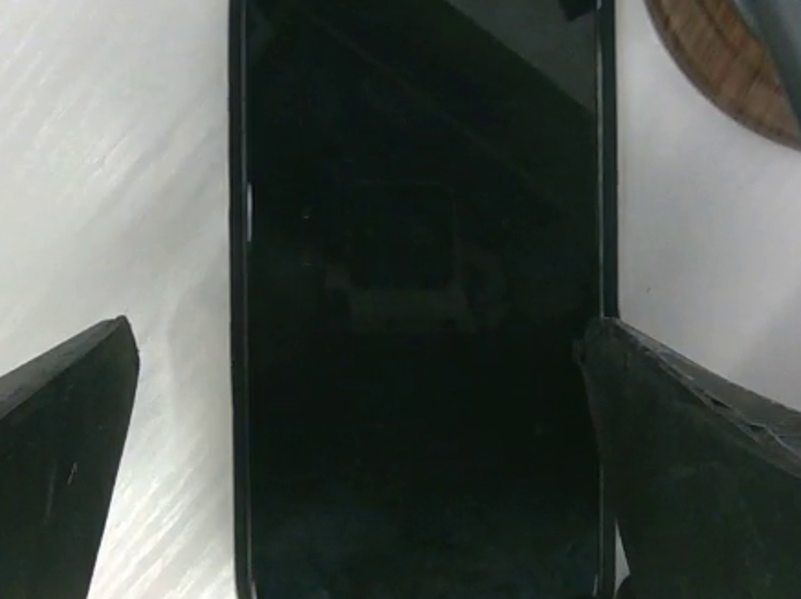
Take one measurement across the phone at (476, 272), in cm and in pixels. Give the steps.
Real size ≈ 7.7 cm
Endpoints: (233, 272), (614, 272)
Size in the image = 614 − 233 = 381 px
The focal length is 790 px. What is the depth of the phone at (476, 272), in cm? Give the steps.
Distance from the camera = focal length × real size ÷ size in the image = 790 × 7.7 ÷ 381 = 16.0 cm
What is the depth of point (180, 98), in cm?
16.6
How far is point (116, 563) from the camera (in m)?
0.167
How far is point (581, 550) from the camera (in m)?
0.159
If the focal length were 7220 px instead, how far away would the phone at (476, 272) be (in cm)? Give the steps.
Distance from the camera = focal length × real size ÷ size in the image = 7220 × 7.7 ÷ 381 = 145.9 cm
